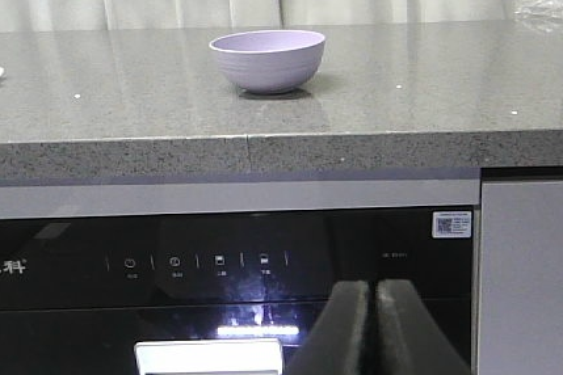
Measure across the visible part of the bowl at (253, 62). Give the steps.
Actual span ≈ 11.4 cm
Edge pixels: (218, 65), (320, 58)
Span in the image = √((320 − 218)² + (65 − 58)²) = 102 px
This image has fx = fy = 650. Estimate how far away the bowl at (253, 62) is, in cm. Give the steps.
Distance = focal length × actual span ÷ span in the image = 650 × 11.4 ÷ 102 = 72.6 cm
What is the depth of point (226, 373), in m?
0.750
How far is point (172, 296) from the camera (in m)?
0.711
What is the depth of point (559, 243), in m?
0.675
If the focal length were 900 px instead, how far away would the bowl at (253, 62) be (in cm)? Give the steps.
Distance = focal length × actual span ÷ span in the image = 900 × 11.4 ÷ 102 = 100.6 cm
